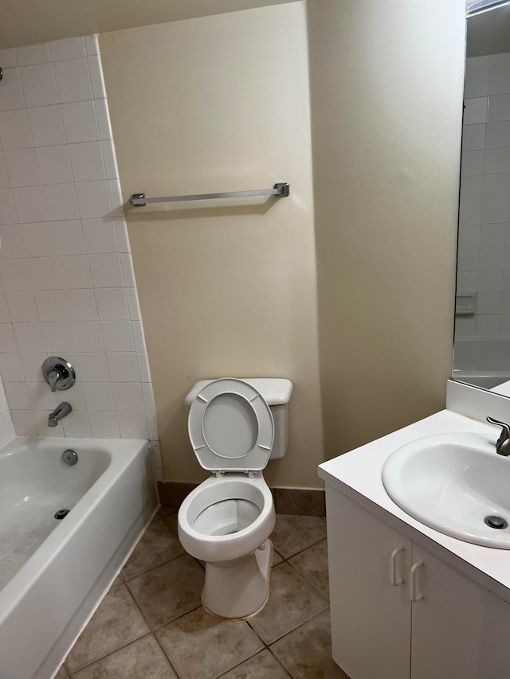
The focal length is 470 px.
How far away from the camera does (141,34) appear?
1858mm

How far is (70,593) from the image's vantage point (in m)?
1.70

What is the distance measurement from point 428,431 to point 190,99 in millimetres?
1565

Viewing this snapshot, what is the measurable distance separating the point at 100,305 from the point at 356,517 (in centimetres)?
152

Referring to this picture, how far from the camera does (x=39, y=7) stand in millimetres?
1620

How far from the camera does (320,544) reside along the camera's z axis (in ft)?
7.06

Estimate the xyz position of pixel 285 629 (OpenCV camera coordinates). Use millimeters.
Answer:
(114, 1075, 1734)

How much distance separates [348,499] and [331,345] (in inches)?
33.7

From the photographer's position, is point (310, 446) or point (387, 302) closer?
point (387, 302)

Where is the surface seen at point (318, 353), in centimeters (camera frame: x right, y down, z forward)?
(28, 6, 209)

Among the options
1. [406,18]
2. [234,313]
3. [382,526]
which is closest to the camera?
[382,526]

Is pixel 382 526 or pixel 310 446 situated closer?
pixel 382 526

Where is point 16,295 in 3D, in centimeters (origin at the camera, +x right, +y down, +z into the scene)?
(-116, -21, 227)

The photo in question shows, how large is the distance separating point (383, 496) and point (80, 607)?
129cm

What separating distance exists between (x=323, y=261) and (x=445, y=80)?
756 millimetres

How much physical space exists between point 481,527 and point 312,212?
1.29 m

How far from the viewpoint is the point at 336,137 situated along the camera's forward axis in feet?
5.84

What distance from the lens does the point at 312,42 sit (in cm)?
175

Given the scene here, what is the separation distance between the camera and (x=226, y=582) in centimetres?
178

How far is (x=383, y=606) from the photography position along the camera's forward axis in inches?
49.7

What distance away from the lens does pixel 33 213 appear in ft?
7.01

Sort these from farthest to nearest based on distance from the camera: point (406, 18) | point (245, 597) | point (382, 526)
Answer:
1. point (245, 597)
2. point (406, 18)
3. point (382, 526)
